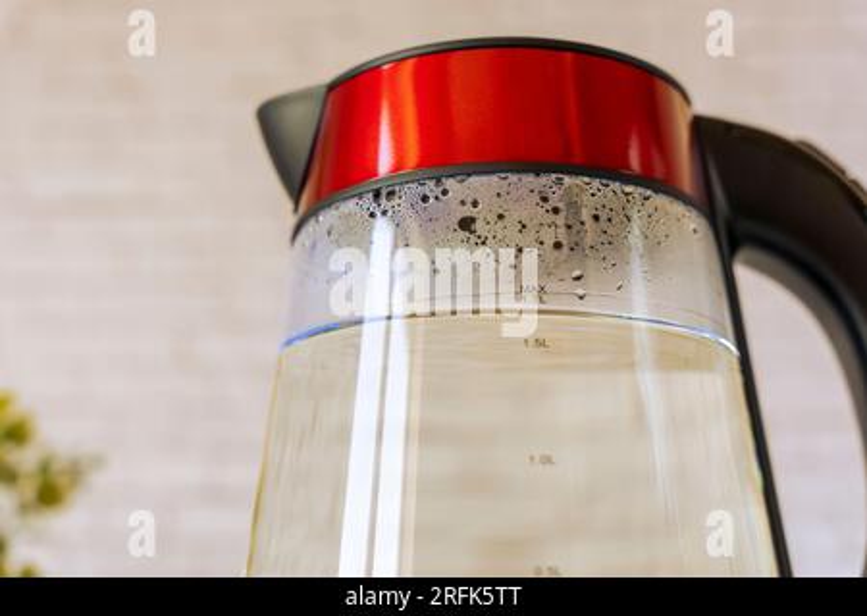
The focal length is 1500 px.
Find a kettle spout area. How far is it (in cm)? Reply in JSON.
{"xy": [291, 133], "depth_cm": 49.7}
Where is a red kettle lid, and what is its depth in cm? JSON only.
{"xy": [484, 120], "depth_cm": 44.9}
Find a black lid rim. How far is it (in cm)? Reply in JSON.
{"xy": [509, 45], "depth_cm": 45.6}
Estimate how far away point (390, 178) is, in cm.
45.2
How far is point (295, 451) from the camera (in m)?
0.459
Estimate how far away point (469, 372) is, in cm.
44.3
